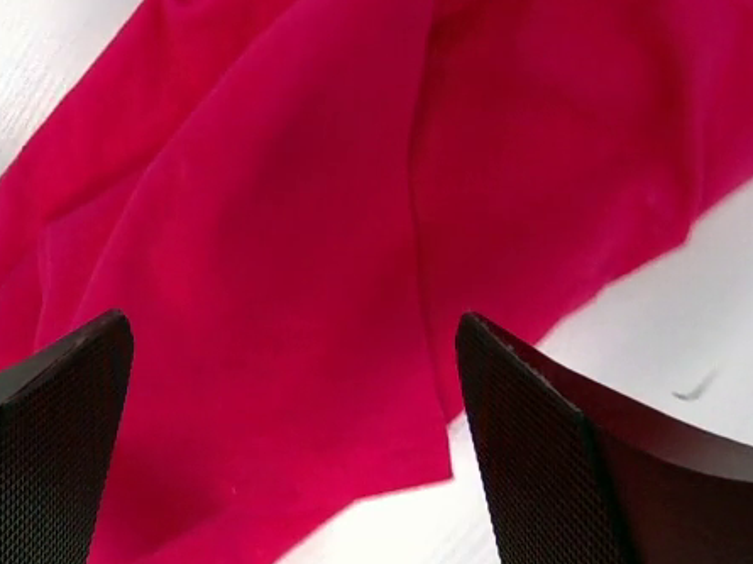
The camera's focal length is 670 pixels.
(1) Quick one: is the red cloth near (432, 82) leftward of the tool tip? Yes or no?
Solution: No.
